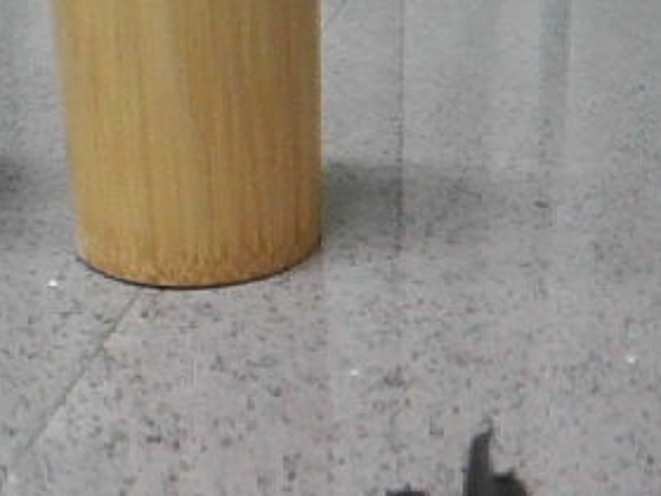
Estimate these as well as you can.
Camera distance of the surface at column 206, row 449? About 28.7 cm
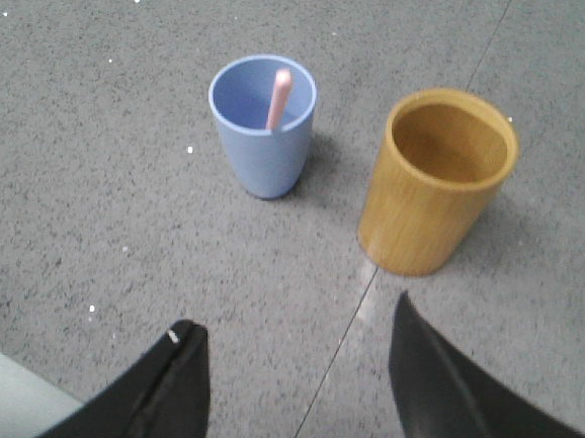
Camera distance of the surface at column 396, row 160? About 30.0 cm
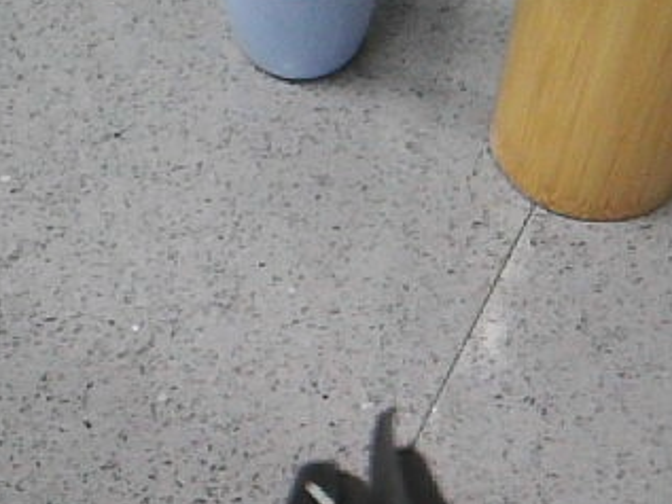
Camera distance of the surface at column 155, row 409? About 35.9 cm
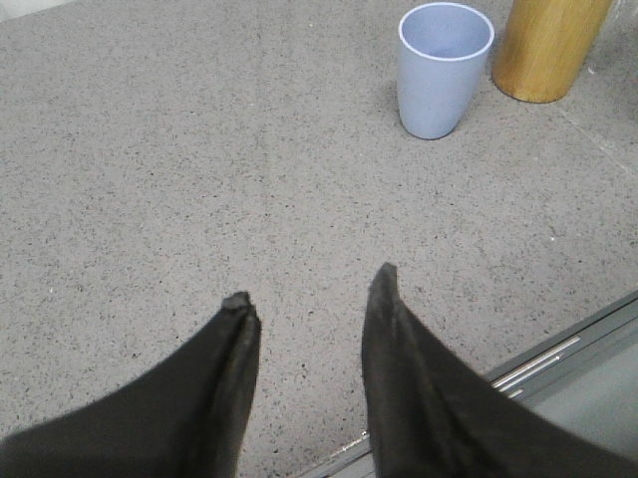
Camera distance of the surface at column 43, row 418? About 35.0 cm
